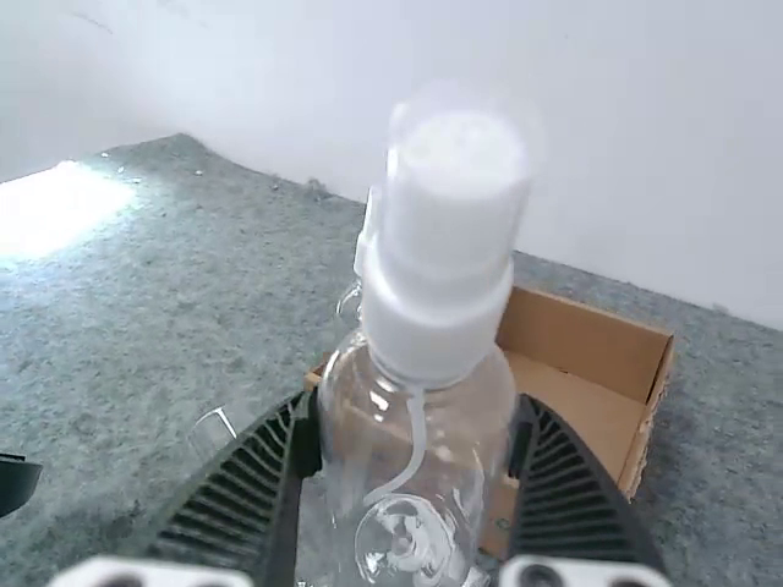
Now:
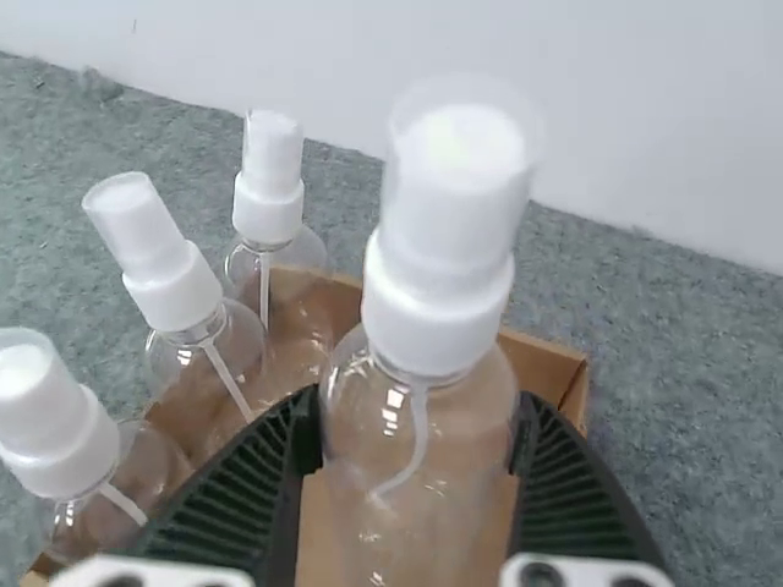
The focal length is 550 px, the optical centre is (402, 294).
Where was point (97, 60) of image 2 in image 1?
[315, 178]
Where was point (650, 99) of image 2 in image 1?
[724, 211]
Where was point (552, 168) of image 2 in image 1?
[648, 263]
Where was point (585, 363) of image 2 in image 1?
[671, 343]
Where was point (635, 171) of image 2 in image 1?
[716, 268]
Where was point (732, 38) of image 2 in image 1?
out of view
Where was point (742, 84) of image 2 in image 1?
out of view
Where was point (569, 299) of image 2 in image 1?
hidden
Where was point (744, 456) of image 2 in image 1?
out of view
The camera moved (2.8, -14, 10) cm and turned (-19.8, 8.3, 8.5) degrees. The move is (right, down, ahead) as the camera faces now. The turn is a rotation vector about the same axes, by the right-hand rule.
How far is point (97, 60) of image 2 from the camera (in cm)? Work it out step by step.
In image 1: (315, 178)
Lens distortion: small
Without the rotation = (315, 178) rotated by (19.8, -8.3, -8.5) degrees = (175, -30)
Shift in y = -30 - 60 = -90 px
Pixels from centre = -30 - 294 = -324 px
Depth = (focal length * move down - pixels from centre * move ahead) / shift = (550 * (-14) - (-324) * 10) / (-90) = (-7700 - (-3240)) / (-90) = -4460 / (-90) = 49.6 cm
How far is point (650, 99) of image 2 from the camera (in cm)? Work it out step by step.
In image 1: (724, 211)
Lens distortion: small
Without the rotation = (724, 211) rotated by (19.8, -8.3, -8.5) degrees = (628, -34)
Shift in y = -34 - 99 = -133 px
Pixels from centre = -34 - 294 = -328 px
Depth = (focal length * move down - pixels from centre * move ahead) / shift = (550 * (-14) - (-328) * 10) / (-133) = (-7700 - (-3280)) / (-133) = -4420 / (-133) = 33.2 cm
